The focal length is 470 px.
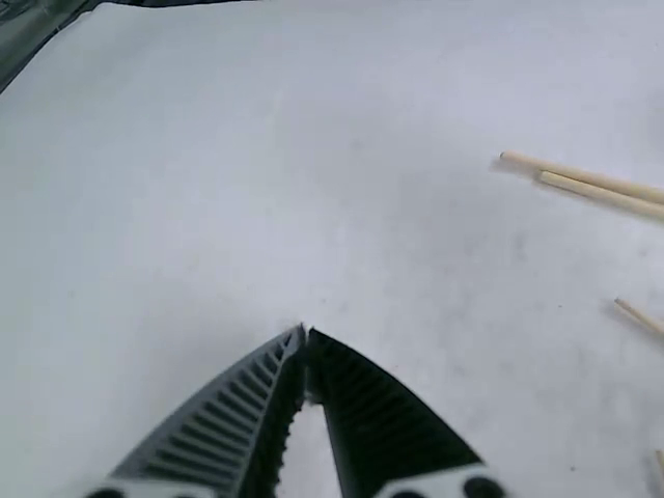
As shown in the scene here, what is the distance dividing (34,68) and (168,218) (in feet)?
0.629

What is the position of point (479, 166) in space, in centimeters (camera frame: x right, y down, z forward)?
(7.6, -3.7, 22.7)

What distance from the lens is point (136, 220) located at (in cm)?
25.0

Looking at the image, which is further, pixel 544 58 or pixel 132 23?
pixel 132 23

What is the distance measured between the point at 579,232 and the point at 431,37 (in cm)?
14.4

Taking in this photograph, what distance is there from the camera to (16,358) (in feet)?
0.726

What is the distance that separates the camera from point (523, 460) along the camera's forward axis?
0.542 feet

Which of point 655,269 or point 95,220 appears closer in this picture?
point 655,269

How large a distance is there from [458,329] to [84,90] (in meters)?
0.279

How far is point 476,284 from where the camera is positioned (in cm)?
19.9

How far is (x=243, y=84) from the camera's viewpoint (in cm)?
28.6

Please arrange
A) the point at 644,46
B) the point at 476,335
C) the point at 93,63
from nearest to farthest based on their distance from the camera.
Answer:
the point at 476,335 → the point at 644,46 → the point at 93,63

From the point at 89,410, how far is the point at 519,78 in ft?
0.858

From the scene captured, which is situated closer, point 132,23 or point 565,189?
point 565,189

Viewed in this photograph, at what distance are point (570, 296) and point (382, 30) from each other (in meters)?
0.189

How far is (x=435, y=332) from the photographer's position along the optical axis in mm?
192

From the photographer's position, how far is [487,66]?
0.845 feet

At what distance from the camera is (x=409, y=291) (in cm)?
20.3

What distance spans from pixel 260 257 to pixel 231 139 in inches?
3.16

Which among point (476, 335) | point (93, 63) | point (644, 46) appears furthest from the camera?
point (93, 63)

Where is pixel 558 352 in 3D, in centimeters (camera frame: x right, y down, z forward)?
(9.0, 4.2, 18.0)

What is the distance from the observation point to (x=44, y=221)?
0.261 m

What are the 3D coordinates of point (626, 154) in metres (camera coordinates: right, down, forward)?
(0.140, -0.041, 0.217)
